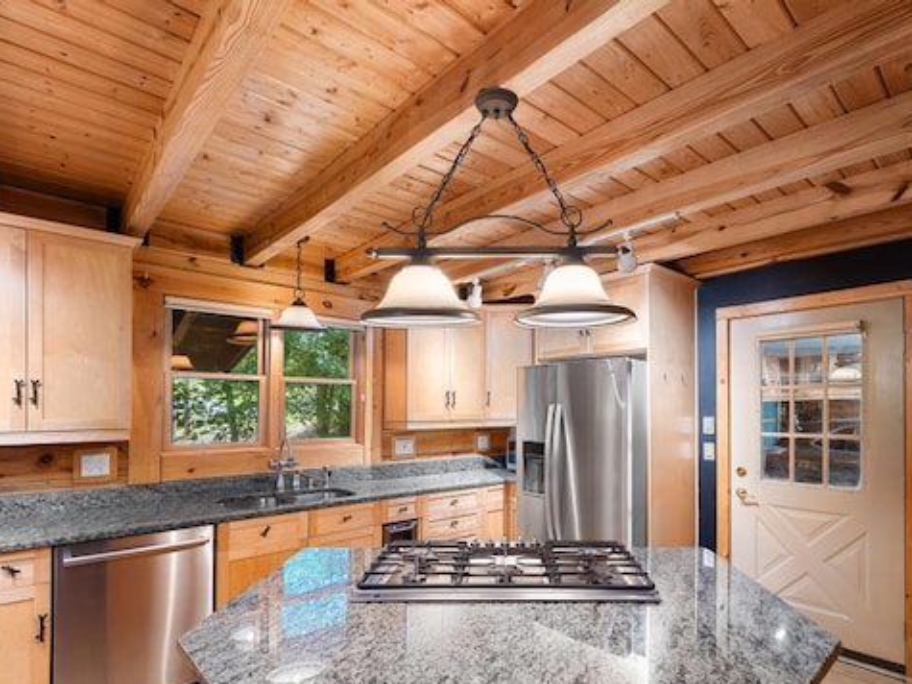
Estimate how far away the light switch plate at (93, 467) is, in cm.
276.0
